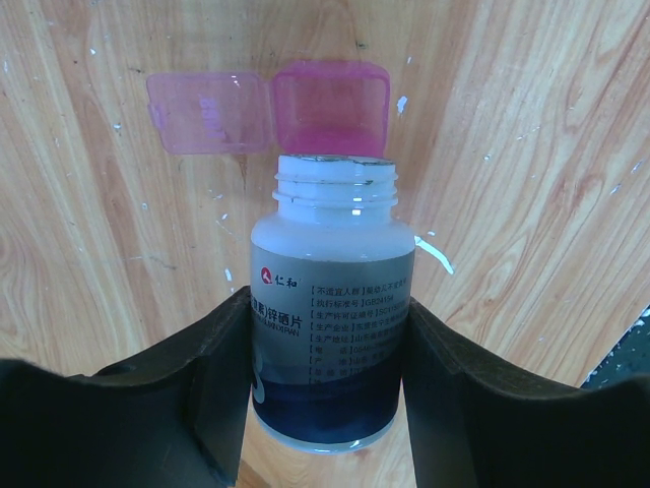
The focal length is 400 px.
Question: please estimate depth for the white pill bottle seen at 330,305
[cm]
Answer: Depth: 10.3 centimetres.

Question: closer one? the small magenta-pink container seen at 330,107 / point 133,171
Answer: The small magenta-pink container seen at 330,107 is closer.

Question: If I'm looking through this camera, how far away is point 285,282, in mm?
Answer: Looks like 104 millimetres.

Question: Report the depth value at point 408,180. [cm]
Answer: Around 16.7 centimetres.

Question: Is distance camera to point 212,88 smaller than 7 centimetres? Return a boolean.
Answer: False

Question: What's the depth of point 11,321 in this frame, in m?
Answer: Approximately 0.267 metres.

